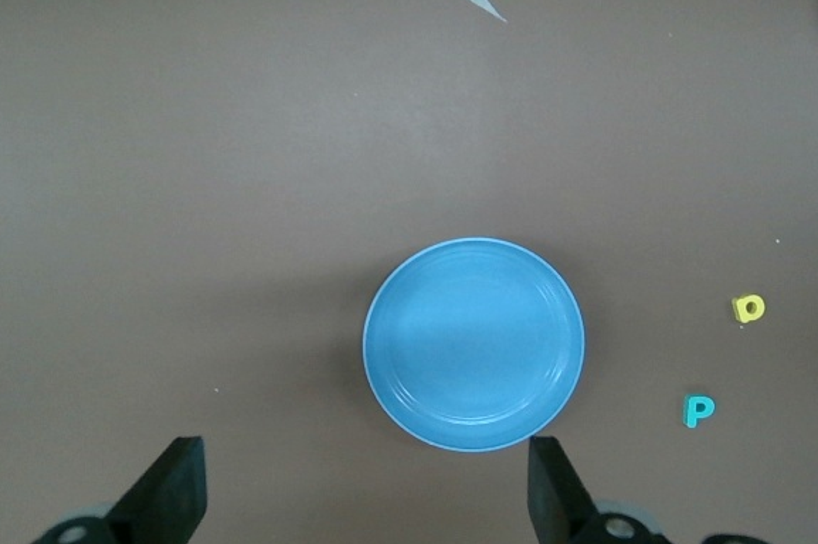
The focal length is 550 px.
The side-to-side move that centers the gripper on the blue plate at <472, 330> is 3 in right.
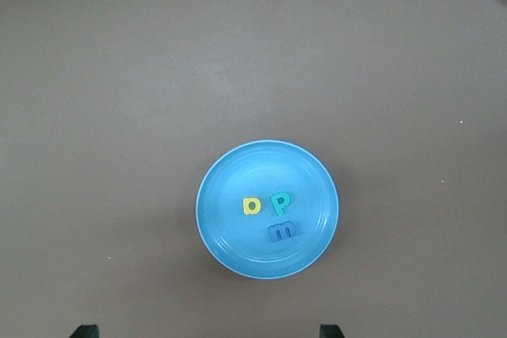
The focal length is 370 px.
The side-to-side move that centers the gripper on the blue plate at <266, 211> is 2 in right.
